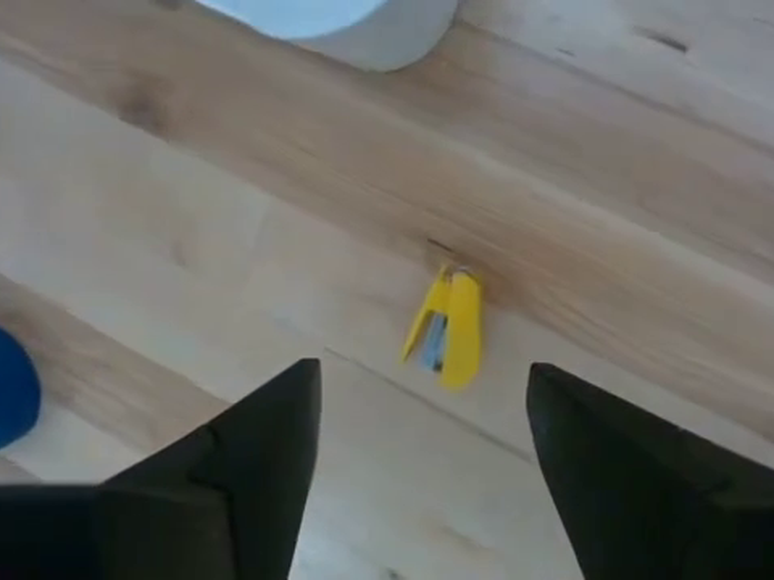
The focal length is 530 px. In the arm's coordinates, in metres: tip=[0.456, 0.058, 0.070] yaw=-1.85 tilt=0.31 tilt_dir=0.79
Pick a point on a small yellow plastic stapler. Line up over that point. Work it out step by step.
Small yellow plastic stapler: at (444, 327)
Going straight down, the gripper lands at: (465, 313)
Gap right in the image ~ -0.008 m
Gap up in the image ~ -0.006 m
Image right, in the arm's axes = (cos(yaw), sin(yaw)) = (cos(-1.85), sin(-1.85)) = (-0.276, -0.961)
Image up, in the arm's axes = (-sin(yaw), cos(yaw)) = (0.961, -0.276)
Move = gap right * image right + gap up * image up = -0.008 * (-0.276, -0.961) + (-0.006) * (0.961, -0.276) = (-0.004, 0.009) m
New position = tip + move = (0.456, 0.058) + (-0.004, 0.009) = (0.452, 0.067) m
Length of the move = sqrt((-0.004)**2 + 0.009**2) = 0.010 m
Lined up before the move (within 0.02 m)? 0.010 < 0.02, so yes
